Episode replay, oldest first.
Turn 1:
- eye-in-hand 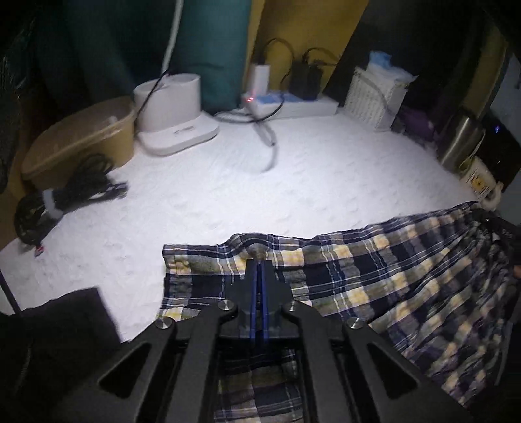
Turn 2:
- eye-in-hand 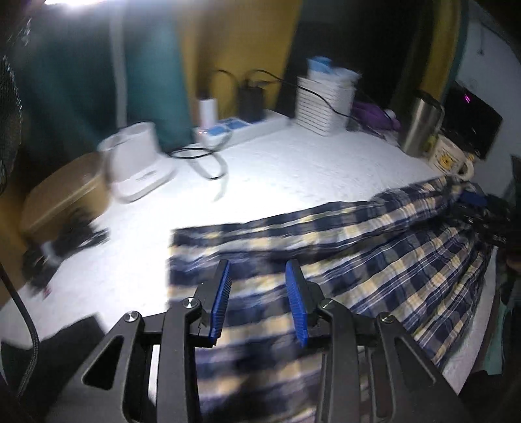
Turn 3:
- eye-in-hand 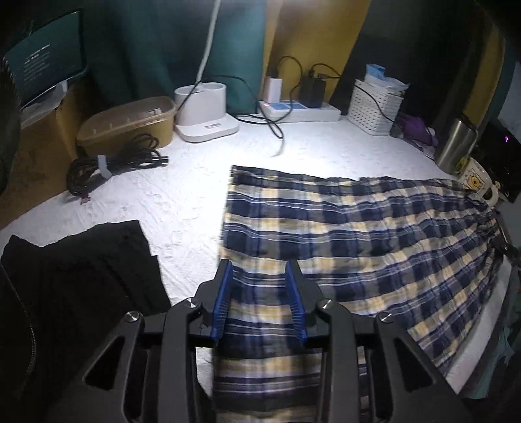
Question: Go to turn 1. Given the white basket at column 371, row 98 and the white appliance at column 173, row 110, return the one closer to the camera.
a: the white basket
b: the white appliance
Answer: b

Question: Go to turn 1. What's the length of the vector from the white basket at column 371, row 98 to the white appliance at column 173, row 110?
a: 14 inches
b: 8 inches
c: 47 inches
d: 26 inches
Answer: a

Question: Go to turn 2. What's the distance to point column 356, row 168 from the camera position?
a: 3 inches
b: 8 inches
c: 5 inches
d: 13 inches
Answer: d

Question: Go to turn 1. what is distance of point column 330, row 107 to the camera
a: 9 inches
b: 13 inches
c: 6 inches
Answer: b

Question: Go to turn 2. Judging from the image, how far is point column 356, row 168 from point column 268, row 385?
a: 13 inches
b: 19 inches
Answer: a

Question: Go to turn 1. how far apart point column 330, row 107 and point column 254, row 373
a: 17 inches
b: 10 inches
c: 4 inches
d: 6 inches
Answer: a

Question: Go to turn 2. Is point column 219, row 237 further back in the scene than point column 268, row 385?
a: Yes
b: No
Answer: a

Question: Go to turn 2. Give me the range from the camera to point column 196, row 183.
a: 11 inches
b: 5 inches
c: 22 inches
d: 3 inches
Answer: a

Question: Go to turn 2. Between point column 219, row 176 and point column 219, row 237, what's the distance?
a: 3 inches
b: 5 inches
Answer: b

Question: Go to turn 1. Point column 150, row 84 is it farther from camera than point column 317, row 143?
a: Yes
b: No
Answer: b

